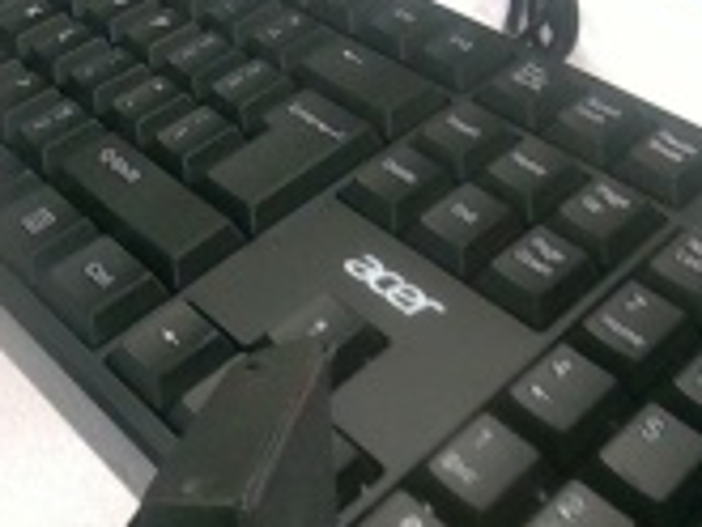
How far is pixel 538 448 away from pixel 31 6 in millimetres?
190

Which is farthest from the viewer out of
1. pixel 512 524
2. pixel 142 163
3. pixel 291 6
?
pixel 291 6

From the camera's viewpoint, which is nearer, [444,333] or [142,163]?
[444,333]

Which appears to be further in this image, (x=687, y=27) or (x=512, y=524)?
(x=687, y=27)

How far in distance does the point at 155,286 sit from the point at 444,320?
56mm

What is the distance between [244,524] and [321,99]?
6.02 inches

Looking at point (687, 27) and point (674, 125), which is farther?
point (687, 27)

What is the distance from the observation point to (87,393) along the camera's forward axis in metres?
0.17

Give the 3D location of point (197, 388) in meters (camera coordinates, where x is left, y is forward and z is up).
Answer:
(0.026, 0.163, -0.022)

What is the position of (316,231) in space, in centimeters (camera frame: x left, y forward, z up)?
(0.6, 19.0, 0.6)

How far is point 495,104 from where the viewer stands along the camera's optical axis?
207 mm

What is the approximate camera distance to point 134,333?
17.3cm

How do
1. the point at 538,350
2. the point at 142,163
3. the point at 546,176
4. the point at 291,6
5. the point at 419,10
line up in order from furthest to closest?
1. the point at 291,6
2. the point at 419,10
3. the point at 142,163
4. the point at 546,176
5. the point at 538,350

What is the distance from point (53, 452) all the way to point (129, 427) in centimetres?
2.5

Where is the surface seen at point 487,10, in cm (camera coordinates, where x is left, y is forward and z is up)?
(-4.0, 27.4, 7.3)

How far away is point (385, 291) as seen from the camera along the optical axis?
0.17 metres

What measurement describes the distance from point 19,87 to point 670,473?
17.8 cm

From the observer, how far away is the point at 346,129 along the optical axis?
0.668 feet

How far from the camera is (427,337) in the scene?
0.543ft

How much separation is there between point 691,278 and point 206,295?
9.0cm

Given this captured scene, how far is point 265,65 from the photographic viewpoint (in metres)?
0.23

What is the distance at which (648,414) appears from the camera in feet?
0.46

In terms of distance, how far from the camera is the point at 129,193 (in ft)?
0.66
